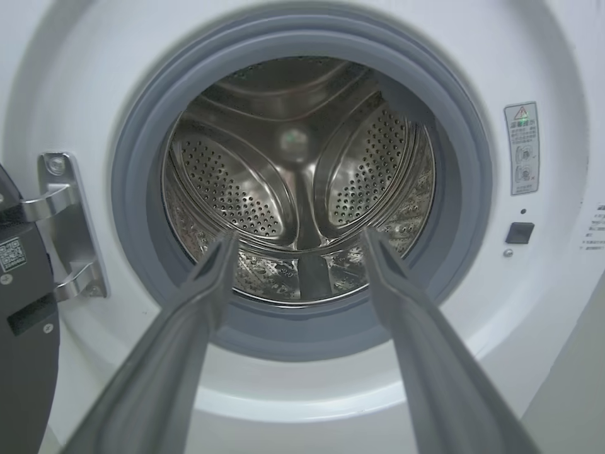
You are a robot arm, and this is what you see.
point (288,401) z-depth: 398 millimetres
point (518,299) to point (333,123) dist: 444 millimetres
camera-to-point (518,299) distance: 332 millimetres
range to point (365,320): 372 millimetres
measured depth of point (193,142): 630 millimetres
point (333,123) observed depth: 623 millimetres
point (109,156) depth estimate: 257 millimetres
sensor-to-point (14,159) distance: 241 millimetres
